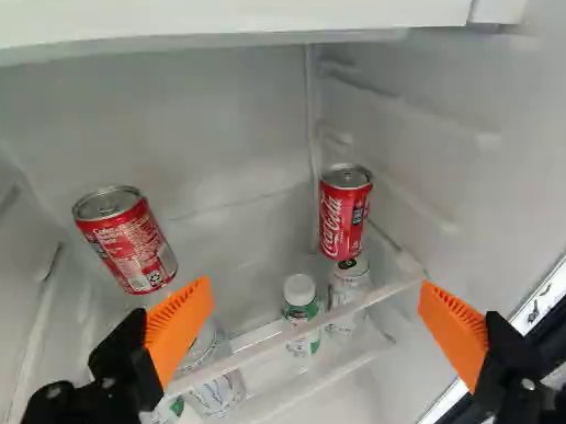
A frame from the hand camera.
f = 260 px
### Assuming identical actual sizes, which would cover more pixels: the red can at pixel <114, 217> or the silver can at pixel <350, 279>?
[1] the silver can [2] the red can
2

### If this were one lens of a stereo pair, which would show the larger disparity between left and right images: the red can at pixel <114, 217> or the silver can at pixel <350, 279>?
[1] the silver can [2] the red can
2

### A crop window starts centred on the image; to move it farther from the red can at pixel <114, 217>, should it slide right or left?
[1] right [2] left
1

### Sorting the silver can at pixel <350, 279> and the red can at pixel <114, 217> by pixel x in descending order, which comes first, the red can at pixel <114, 217> or the silver can at pixel <350, 279>?
[1] the red can [2] the silver can
2

